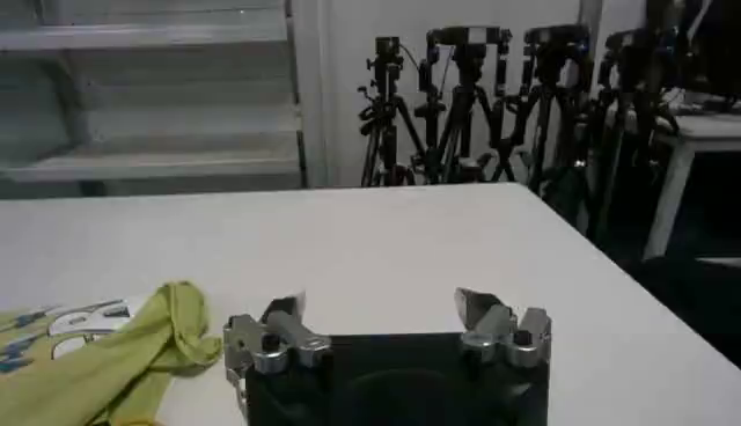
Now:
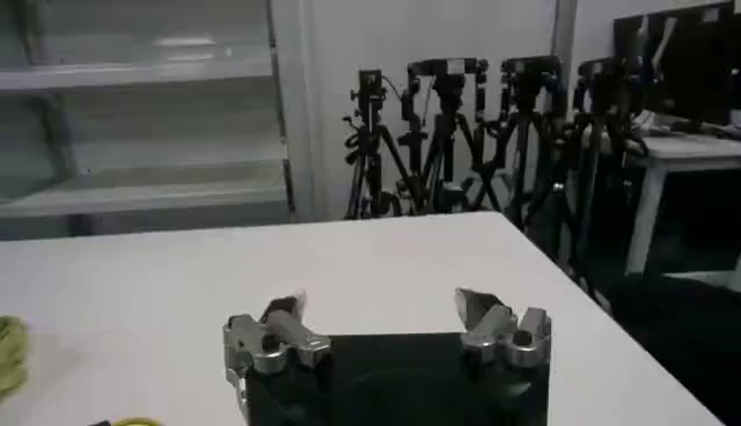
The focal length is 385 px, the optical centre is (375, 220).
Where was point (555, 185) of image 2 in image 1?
[576, 163]
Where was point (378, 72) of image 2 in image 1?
[395, 39]
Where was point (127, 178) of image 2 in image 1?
[140, 146]
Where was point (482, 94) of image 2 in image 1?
[503, 67]
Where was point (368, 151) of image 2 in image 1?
[383, 122]
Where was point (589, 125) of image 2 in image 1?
[615, 102]
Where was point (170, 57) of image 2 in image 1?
[183, 21]
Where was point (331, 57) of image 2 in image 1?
[347, 25]
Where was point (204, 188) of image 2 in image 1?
[216, 156]
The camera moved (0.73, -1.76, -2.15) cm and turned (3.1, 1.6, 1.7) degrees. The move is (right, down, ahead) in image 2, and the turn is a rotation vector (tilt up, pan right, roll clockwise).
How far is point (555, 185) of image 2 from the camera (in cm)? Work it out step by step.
Same point in image 1: (576, 163)
Lens distortion: small
Corrected for the turn = (576, 163) rotated by (-3.1, -1.6, -1.7) degrees = (560, 179)
Shift in y = 179 - 185 = -6 px, too small to triangulate
Depth ≈ 118.8 cm
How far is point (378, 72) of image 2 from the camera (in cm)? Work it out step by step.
Same point in image 1: (395, 39)
Lens distortion: small
Corrected for the turn = (395, 39) rotated by (-3.1, -1.6, -1.7) degrees = (379, 64)
Shift in y = 64 - 72 = -8 px, too small to triangulate
Depth ≈ 112.7 cm
